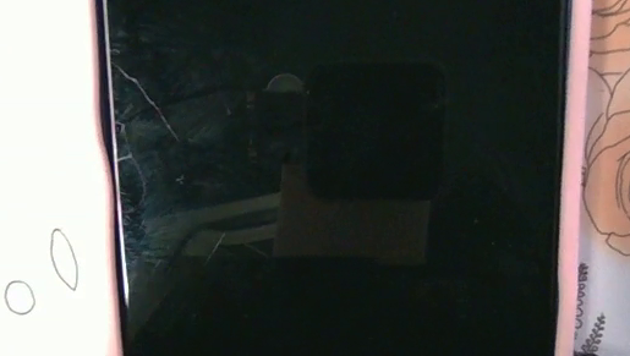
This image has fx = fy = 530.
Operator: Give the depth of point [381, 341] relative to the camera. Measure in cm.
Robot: 8.8 cm
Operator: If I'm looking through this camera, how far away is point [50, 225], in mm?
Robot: 94 mm
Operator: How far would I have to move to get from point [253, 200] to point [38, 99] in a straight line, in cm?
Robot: 4.1 cm
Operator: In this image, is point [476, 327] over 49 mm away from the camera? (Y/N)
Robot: Y
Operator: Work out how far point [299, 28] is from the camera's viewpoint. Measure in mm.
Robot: 86 mm
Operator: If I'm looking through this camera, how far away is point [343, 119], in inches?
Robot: 3.4 in
